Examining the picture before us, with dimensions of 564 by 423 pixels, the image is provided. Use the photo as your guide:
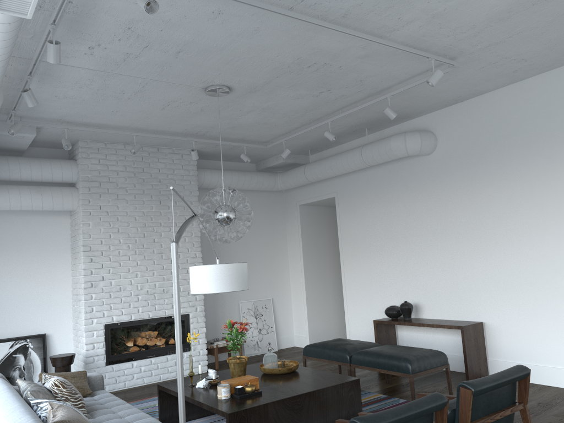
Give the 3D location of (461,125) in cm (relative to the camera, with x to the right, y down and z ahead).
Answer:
(217, -103, 588)

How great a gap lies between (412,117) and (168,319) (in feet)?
14.0

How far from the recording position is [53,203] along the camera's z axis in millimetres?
6143

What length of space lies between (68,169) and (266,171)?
11.2 feet

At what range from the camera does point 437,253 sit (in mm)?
6163

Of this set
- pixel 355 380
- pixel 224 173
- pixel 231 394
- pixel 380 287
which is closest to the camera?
pixel 231 394

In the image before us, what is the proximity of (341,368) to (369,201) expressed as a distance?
2.39m

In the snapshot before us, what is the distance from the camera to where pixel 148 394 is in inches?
232

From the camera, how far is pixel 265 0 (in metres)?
3.33

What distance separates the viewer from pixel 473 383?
276 cm

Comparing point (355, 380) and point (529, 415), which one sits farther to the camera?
point (355, 380)

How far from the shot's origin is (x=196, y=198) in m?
7.16

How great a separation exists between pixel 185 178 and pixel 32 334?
9.37 feet

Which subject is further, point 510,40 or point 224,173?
point 224,173

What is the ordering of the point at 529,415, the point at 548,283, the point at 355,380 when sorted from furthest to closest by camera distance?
the point at 548,283 > the point at 355,380 > the point at 529,415

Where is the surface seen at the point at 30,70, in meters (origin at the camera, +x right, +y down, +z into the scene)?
(-2.04, -1.15, 3.96)

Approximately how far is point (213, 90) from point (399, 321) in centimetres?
359

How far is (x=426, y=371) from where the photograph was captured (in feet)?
15.5

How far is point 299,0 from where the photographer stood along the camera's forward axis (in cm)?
336

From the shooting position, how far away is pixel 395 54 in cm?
438

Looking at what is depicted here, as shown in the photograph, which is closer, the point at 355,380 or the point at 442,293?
the point at 355,380

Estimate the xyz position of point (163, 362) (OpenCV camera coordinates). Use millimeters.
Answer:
(-1596, 2033, 6569)

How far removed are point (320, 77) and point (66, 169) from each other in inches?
140
